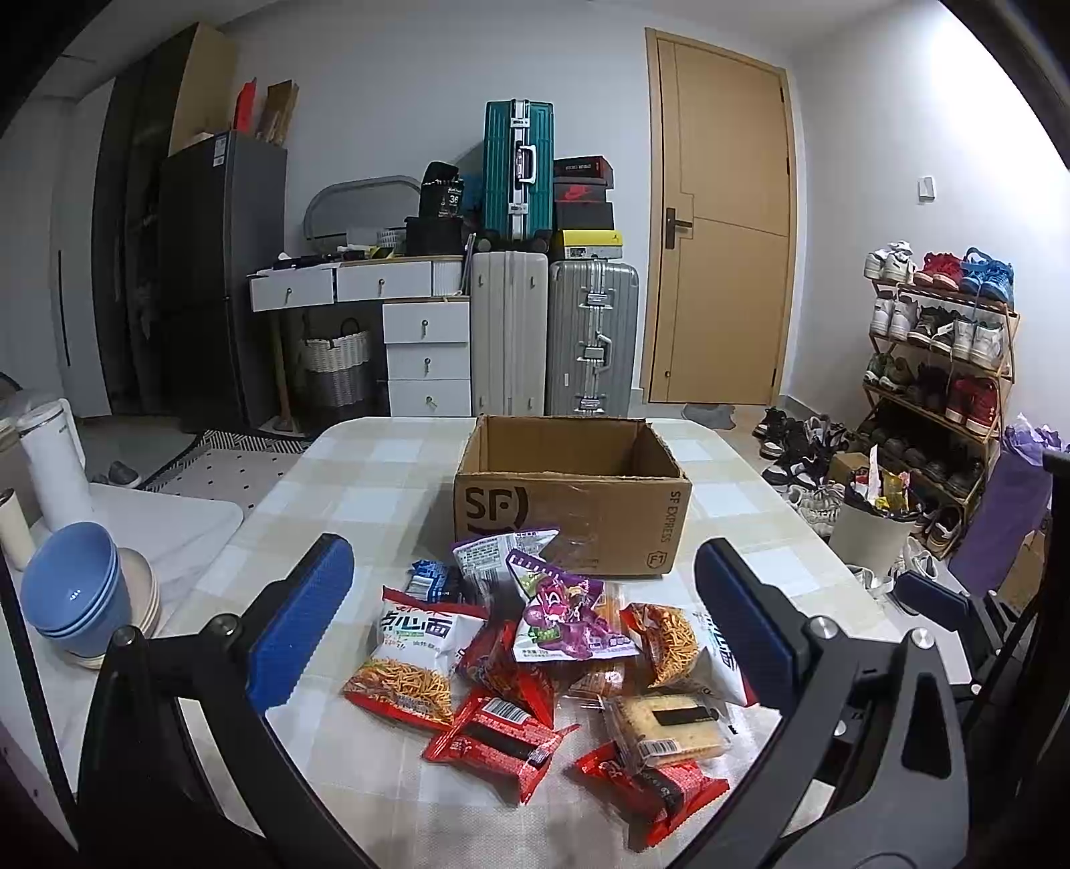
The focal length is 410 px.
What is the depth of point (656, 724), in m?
0.197
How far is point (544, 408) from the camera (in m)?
1.981
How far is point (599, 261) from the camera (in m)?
1.761
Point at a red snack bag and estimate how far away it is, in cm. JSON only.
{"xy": [492, 734], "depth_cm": 20.3}
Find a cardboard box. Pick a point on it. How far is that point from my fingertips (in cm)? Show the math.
Where the fingertips would meet: at (525, 526), depth ≈ 13.1 cm
Cardboard box: at (603, 480), depth ≈ 35.0 cm
Forward = object depth - fingertip depth = 35.0 - 13.1 = 21.9 cm
Right of the fingertips ≈ 6.7 cm
Down from the fingertips ≈ 1.8 cm
Total distance = sqrt(forward^2 + right^2 + down^2) = sqrt(21.9^2 + 6.7^2 + 1.8^2) = 23.0 cm
